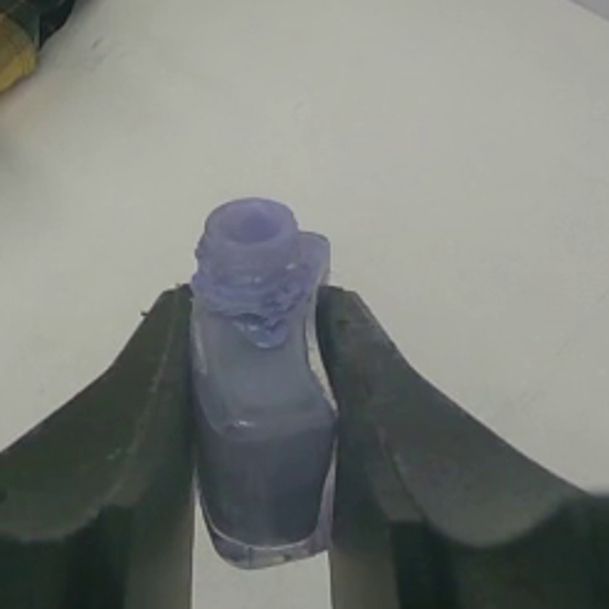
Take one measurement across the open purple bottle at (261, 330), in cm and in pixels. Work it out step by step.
Physical size ≈ 4.7 cm
Opposite edges: (256, 198), (271, 565)
Size in pixels = √((271 - 256)² + (565 - 198)²) = 367 px
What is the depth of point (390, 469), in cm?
8.3
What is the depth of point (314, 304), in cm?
12.6
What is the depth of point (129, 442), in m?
0.088
